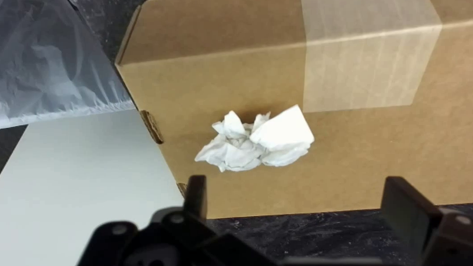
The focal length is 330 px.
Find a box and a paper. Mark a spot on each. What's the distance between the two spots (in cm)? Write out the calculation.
Box: at (391, 63), depth ≈ 20.3 cm
Paper: at (270, 142), depth ≈ 21.9 cm
Gap in the image plane ≈ 8.7 cm
Depth gap = 21.9 − 20.3 = 1.6 cm
Distance = √(gap in the image plane² + depth gap²) = √(8.7² + 1.6²) = 8.8 cm
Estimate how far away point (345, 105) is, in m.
0.231
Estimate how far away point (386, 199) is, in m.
0.158
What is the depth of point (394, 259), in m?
0.540
